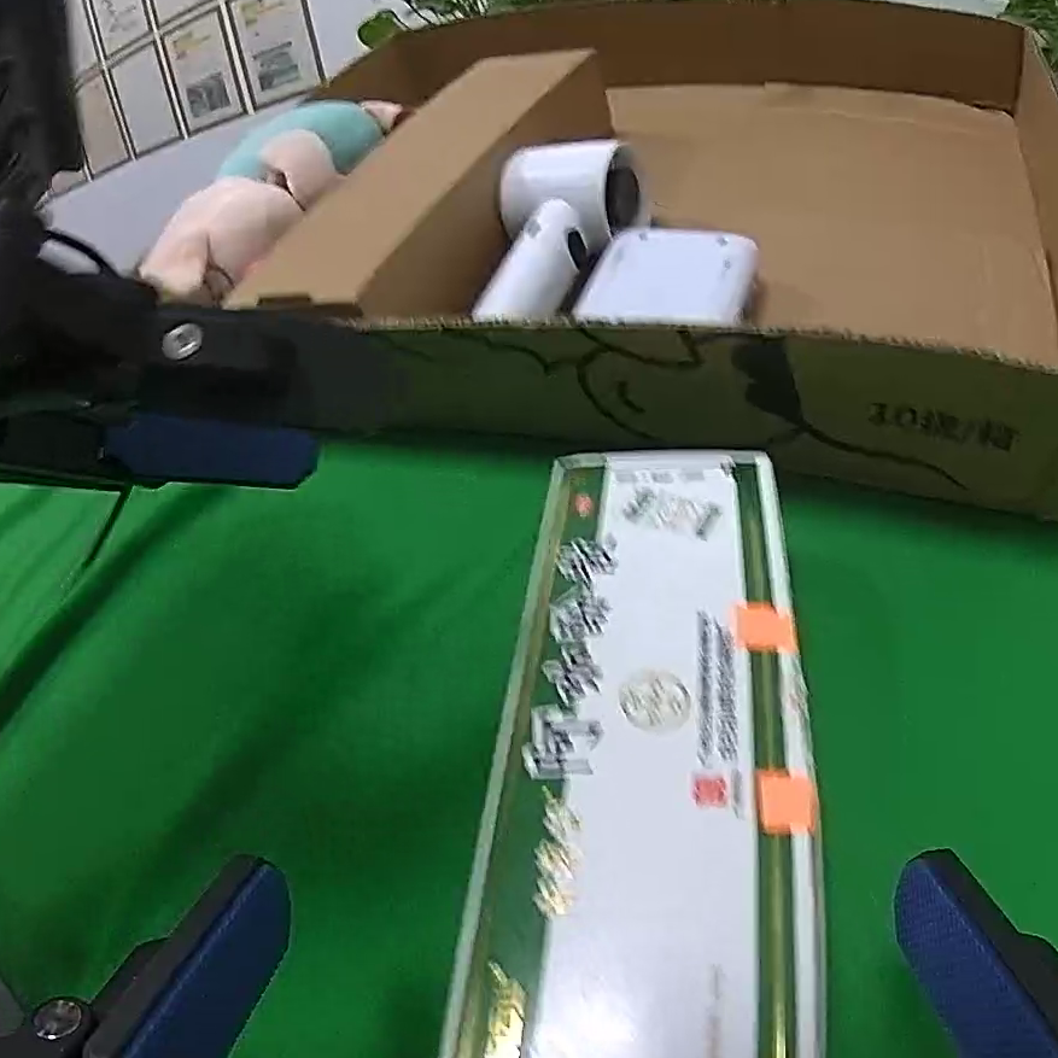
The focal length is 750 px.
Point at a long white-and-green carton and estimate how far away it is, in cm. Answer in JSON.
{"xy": [649, 808], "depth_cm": 15.3}
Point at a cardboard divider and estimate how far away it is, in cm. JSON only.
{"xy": [420, 193], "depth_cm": 29.9}
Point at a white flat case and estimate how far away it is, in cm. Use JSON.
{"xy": [667, 278], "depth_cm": 28.7}
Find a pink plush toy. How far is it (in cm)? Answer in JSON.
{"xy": [251, 181], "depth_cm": 30.0}
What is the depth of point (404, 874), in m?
0.189
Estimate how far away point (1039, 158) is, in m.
0.282
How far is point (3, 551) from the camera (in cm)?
32.8
